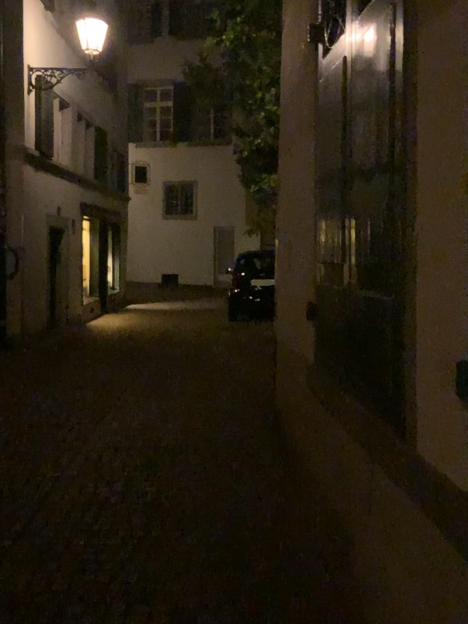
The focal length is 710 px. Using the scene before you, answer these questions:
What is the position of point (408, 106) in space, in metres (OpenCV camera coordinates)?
(0.57, -0.67, 2.28)

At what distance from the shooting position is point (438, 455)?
213 cm

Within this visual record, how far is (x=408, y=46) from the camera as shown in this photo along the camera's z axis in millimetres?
2275

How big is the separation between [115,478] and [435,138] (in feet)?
11.2

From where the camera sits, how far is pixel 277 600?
3143 mm

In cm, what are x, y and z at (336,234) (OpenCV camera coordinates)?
(48, -36, 331)

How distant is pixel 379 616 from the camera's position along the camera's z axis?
8.66 ft

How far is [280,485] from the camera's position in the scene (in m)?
4.59

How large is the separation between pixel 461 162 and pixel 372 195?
0.78 metres

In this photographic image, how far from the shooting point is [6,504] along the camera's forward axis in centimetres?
425

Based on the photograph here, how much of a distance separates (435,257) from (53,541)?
265 cm

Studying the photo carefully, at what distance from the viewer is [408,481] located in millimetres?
2335

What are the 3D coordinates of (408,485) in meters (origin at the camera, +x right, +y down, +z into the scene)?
(0.56, 0.56, 2.33)

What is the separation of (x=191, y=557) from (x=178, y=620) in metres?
0.58

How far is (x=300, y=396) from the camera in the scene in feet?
14.9

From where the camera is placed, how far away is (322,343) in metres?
3.57
